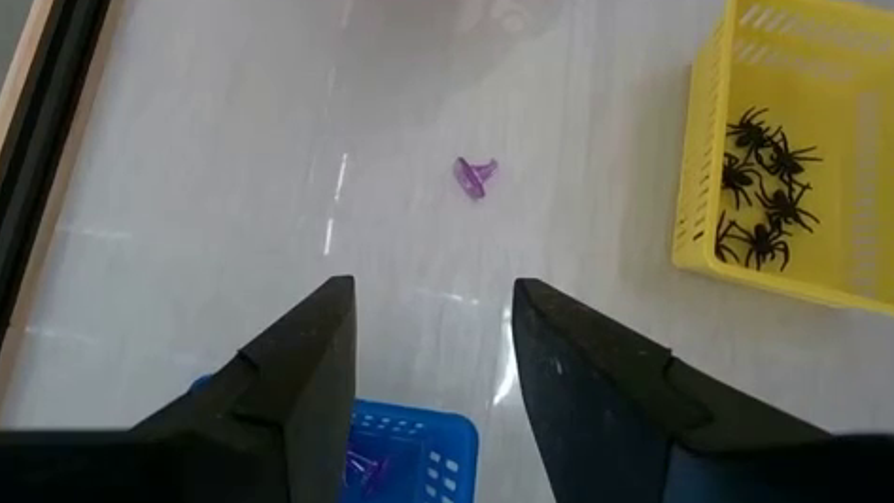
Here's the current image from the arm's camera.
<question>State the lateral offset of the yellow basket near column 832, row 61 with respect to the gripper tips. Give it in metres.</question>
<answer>0.231 right</answer>
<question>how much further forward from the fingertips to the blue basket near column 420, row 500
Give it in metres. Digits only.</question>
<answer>0.112</answer>
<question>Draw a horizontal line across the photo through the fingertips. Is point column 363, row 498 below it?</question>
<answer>yes</answer>
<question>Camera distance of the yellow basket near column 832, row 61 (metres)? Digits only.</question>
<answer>0.325</answer>
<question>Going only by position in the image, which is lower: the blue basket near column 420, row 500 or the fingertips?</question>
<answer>the blue basket near column 420, row 500</answer>
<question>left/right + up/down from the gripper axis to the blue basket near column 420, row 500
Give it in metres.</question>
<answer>0.007 right; 0.163 down</answer>
